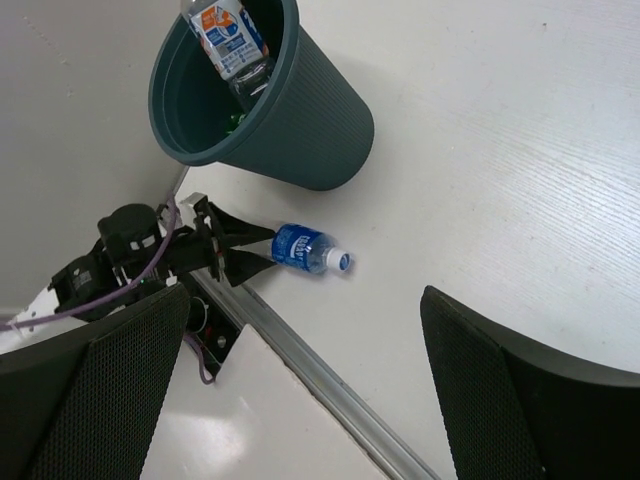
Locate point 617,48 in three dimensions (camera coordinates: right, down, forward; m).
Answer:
(0.328, -0.218, 0.428)

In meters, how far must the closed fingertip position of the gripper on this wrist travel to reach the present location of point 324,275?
0.45

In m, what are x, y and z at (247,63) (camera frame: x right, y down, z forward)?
(-0.084, -0.211, 0.451)

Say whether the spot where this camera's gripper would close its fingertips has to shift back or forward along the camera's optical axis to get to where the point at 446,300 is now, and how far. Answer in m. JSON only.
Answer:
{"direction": "back", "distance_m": 0.026}

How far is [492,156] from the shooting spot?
48.7 cm

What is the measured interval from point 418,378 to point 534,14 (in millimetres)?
479

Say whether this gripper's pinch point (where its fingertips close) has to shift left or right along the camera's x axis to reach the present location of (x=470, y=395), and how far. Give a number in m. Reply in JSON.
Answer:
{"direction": "right", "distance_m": 0.045}

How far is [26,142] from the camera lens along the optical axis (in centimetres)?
66.4

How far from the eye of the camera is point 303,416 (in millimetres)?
576

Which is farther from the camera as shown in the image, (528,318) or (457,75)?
(457,75)

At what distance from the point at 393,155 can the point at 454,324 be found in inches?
19.02

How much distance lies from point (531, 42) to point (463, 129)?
0.13m

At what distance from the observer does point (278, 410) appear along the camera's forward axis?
23.72 inches

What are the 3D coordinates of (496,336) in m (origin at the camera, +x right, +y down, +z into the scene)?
(0.042, 0.022, 0.094)

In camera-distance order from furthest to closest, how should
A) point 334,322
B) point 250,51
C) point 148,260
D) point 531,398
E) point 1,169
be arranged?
point 1,169 > point 334,322 > point 148,260 > point 250,51 > point 531,398

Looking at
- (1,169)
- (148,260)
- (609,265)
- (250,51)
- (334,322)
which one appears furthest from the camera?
(1,169)

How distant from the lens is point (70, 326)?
1.706 ft

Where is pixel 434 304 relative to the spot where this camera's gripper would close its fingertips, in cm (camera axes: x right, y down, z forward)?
(4.5, 0.3, -1.8)

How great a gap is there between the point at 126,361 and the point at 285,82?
1.095 feet

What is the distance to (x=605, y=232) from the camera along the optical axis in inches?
16.14

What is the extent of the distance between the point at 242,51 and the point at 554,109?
0.37m

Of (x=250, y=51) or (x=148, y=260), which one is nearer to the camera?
(x=250, y=51)

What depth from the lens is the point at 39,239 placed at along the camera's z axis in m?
0.77

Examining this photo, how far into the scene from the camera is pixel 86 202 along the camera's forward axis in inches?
31.31

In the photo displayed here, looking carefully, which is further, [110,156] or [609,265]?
[110,156]

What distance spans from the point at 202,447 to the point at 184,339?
19.2 cm

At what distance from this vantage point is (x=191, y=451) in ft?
2.28
